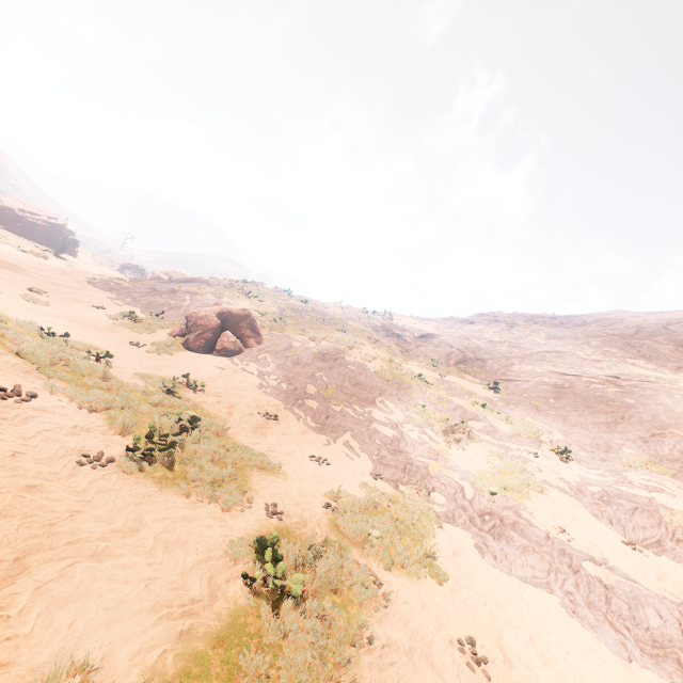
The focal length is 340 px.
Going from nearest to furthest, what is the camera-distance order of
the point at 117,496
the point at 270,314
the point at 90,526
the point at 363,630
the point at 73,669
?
the point at 73,669
the point at 90,526
the point at 363,630
the point at 117,496
the point at 270,314

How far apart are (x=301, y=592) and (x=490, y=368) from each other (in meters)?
22.5

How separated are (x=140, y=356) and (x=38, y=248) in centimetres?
4203

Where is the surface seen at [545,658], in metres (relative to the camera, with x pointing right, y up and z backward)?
(3.35, -5.21, -5.60)

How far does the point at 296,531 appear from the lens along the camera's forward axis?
20.2 ft

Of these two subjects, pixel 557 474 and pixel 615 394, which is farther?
pixel 615 394

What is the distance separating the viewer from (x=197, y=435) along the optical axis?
7.68 m

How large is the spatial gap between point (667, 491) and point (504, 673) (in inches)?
386

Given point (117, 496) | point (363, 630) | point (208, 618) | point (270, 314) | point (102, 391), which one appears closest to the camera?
point (208, 618)

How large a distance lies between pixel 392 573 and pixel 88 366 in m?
9.17

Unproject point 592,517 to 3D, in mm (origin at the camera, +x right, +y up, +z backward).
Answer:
(7313, -5108, -9938)

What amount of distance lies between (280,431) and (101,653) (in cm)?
806

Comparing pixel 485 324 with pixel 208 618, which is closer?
pixel 208 618

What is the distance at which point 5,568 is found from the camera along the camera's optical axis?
330cm

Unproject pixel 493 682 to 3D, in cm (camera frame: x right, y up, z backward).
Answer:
(209, -468, -468)

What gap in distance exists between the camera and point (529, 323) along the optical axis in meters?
35.7

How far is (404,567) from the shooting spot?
6.52 metres

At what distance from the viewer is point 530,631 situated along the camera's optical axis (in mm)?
6113

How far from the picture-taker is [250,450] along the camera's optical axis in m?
8.72

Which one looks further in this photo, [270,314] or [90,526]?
[270,314]

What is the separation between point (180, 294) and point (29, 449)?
19567mm

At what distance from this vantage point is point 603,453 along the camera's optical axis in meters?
13.3

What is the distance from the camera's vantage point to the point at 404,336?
28.2 m
